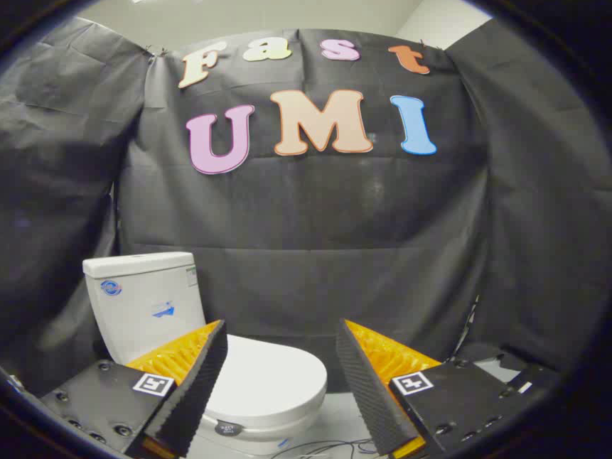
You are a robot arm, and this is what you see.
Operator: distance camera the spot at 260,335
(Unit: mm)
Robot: It's roughly 781 mm from the lens.
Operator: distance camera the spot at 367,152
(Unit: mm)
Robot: It's roughly 729 mm from the lens.
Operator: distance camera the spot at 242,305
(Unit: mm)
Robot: It's roughly 787 mm from the lens.
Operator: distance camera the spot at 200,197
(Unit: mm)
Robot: It's roughly 795 mm from the lens.
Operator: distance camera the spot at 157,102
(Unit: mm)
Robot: It's roughly 748 mm from the lens.
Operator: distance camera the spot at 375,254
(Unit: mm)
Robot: It's roughly 767 mm from the lens.
